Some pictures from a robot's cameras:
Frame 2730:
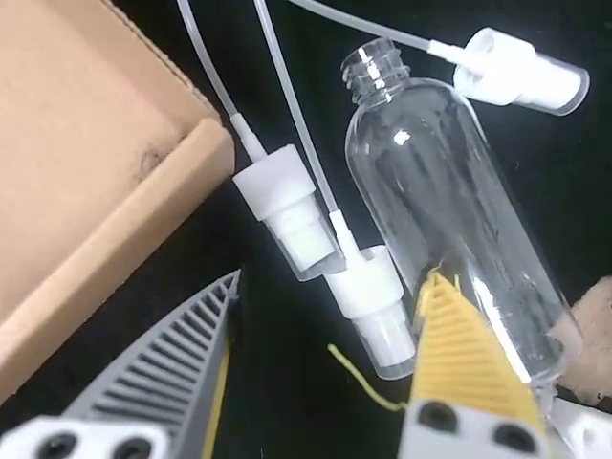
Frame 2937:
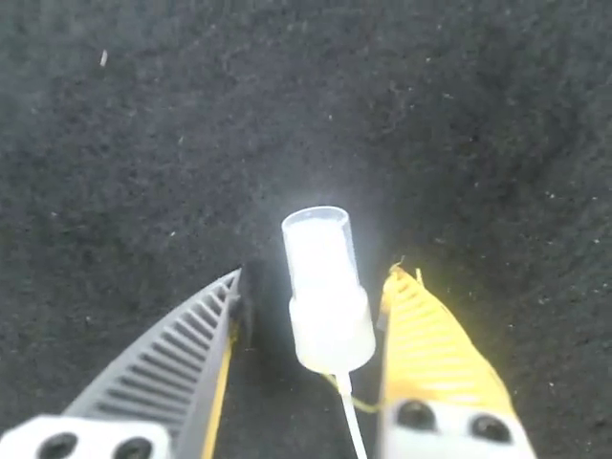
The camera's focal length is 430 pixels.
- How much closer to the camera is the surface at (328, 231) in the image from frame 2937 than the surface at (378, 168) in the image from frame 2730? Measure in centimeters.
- 4.9 centimeters
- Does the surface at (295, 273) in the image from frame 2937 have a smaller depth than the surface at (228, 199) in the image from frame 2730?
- Yes
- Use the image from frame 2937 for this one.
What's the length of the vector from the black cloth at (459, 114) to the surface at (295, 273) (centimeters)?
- 5.6 centimeters
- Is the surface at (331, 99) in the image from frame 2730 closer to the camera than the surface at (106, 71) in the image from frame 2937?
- No
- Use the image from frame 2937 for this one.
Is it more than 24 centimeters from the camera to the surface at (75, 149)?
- No
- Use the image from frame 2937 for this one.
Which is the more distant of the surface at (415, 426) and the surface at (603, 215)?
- The surface at (603, 215)
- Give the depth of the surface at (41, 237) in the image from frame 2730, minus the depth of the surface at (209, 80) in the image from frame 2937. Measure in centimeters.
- 5.6 centimeters
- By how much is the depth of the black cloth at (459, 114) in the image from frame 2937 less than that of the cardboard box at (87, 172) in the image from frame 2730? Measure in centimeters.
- 5.4 centimeters
